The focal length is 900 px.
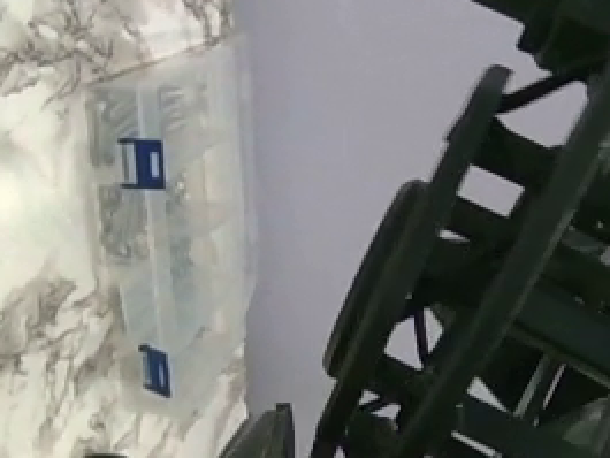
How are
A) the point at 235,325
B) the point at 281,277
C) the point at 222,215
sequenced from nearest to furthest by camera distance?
the point at 222,215, the point at 235,325, the point at 281,277

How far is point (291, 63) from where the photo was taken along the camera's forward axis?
2.516 feet

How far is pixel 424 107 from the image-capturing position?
0.757m

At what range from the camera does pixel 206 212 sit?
2.073 ft

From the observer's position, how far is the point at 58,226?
0.465 m

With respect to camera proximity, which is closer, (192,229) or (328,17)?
(192,229)

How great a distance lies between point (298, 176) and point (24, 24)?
1.244 feet

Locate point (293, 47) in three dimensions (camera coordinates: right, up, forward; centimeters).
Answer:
(-0.8, 14.8, 76.4)

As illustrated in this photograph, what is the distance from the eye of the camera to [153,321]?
0.519m

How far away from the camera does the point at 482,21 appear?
73.5 centimetres

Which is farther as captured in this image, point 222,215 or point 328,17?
point 328,17

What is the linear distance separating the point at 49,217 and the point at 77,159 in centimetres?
4.3

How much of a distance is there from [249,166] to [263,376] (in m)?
0.207

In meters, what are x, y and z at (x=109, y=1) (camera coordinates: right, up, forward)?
(-0.107, 0.124, 0.519)

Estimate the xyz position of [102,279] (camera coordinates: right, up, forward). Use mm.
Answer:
(-113, -29, 514)

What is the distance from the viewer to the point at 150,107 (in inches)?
19.16

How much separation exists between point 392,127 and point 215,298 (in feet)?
0.707

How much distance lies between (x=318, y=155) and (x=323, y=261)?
9.4cm

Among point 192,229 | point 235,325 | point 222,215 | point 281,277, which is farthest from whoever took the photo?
point 281,277

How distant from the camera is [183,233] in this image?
1.919 feet

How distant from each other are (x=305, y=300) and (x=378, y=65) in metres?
0.216

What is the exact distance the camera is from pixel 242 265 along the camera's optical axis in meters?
0.745
